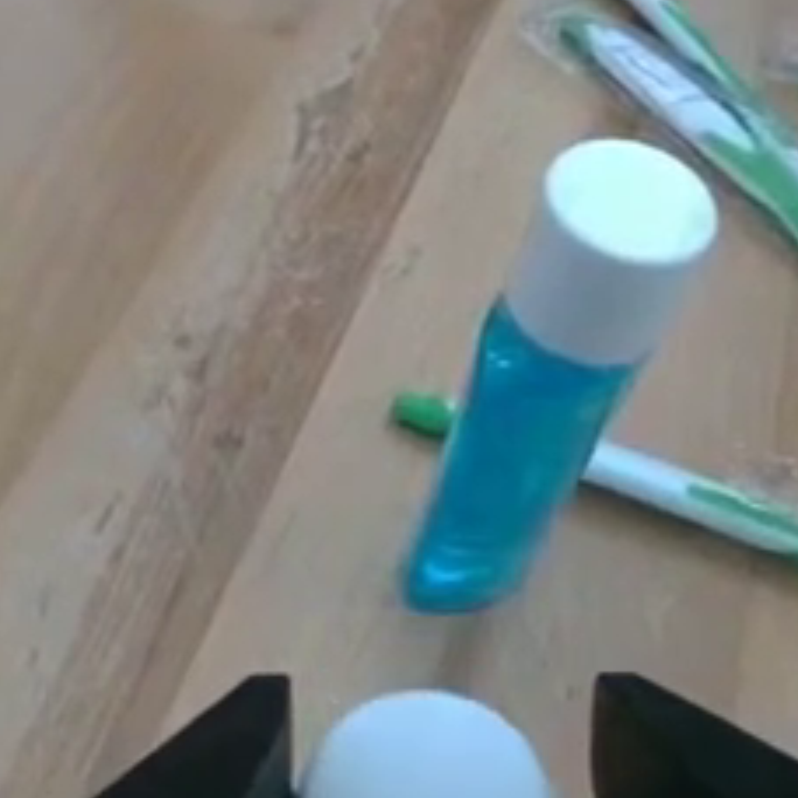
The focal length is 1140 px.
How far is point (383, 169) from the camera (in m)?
0.274
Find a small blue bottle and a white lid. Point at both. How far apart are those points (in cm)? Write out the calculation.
Small blue bottle: at (617, 243), depth ≈ 13.9 cm
White lid: at (421, 778), depth ≈ 9.7 cm
Offset in the image plane ≈ 6.2 cm
Depth offset = 13.9 - 9.7 = 4.2 cm
Total distance = sqrt(offset in the image plane^2 + depth offset^2) = sqrt(6.2^2 + 4.2^2) = 7.5 cm
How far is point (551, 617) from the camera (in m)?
0.210
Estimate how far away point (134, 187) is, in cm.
26.4
